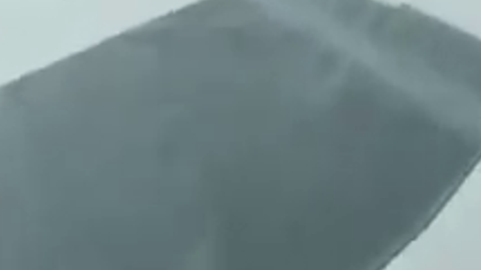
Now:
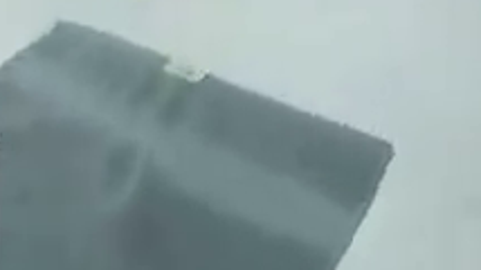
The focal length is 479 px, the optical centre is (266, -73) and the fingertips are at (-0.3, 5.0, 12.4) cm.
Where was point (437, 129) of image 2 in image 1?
out of view
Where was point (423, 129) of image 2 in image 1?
out of view
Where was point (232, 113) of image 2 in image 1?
[422, 33]
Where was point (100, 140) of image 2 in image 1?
[313, 44]
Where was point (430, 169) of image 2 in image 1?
out of view
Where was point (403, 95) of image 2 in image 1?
out of view
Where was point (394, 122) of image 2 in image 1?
out of view
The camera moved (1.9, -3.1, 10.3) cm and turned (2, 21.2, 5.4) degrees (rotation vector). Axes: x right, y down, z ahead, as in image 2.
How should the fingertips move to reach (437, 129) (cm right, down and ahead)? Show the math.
Match in image 1: out of view, so can't triangulate
Depth ≈ 30.3 cm
Right of the camera ≈ 12.1 cm
Down from the camera ≈ 14.4 cm
Offset = (right, down, depth) - fingertips = (12.1, 14.4, 30.3) - (-0.3, 5.0, 12.4) = (12.4, 9.4, 17.9) cm
Between the fingers? no
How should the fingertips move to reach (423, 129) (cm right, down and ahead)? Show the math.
Match in image 1: out of view, so can't triangulate
Depth ≈ 30.6 cm
Right of the camera ≈ 11.2 cm
Down from the camera ≈ 14.4 cm
Offset = (right, down, depth) - fingertips = (11.2, 14.4, 30.6) - (-0.3, 5.0, 12.4) = (11.5, 9.4, 18.2) cm
Between the fingers? no
